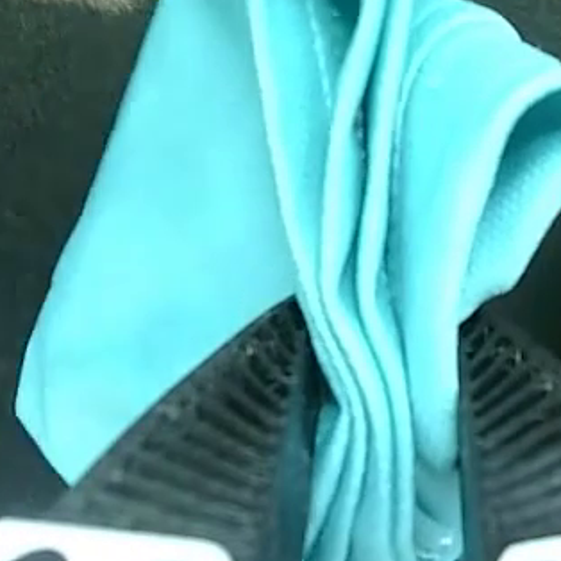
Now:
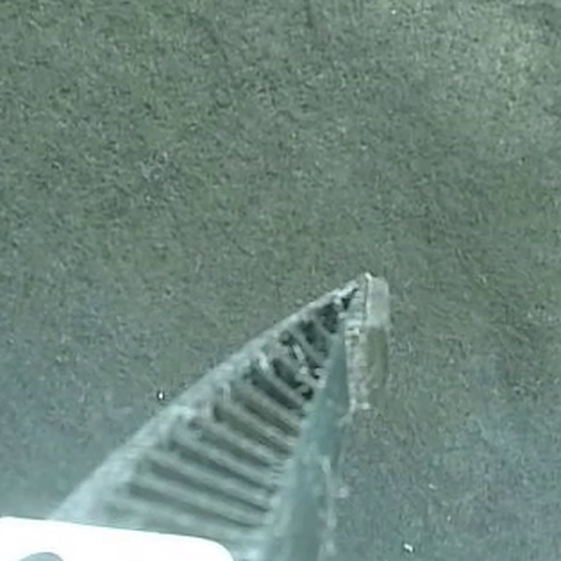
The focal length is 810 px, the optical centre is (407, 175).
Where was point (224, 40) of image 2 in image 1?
hidden
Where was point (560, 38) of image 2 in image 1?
hidden
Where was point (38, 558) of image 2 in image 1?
on the gripper
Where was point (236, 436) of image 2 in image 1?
on the gripper
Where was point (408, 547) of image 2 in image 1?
out of view
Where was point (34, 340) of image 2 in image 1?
out of view
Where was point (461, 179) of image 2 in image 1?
out of view
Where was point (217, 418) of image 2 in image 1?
on the gripper
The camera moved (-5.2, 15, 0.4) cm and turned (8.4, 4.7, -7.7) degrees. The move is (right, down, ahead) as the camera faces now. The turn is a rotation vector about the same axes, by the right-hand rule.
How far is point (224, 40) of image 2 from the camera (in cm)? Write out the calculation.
In image 1: hidden, so can't triangulate
Estimated depth ≈ 22.2 cm
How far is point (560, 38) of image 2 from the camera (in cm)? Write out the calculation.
In image 1: hidden, so can't triangulate
Estimated depth ≈ 22.9 cm
